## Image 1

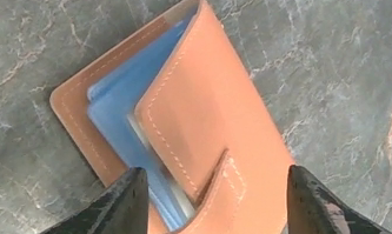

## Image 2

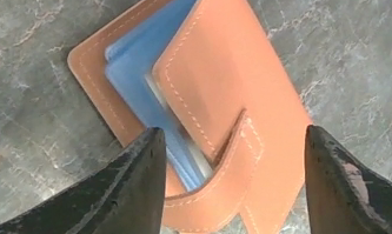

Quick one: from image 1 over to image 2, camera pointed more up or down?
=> down
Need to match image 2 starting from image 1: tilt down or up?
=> down
